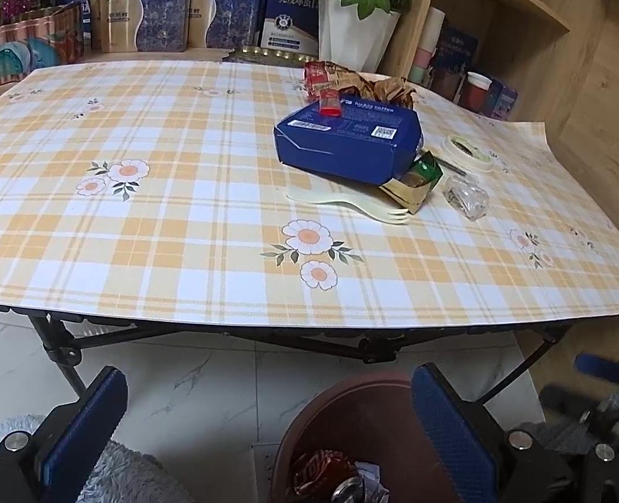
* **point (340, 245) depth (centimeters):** 27.4
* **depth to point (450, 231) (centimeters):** 33.1
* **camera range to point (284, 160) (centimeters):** 33.7
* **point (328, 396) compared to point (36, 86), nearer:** point (328, 396)
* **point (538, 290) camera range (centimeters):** 30.4
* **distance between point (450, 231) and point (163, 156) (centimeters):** 28.9
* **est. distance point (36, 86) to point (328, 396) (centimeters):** 63.7
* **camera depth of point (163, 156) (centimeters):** 31.1
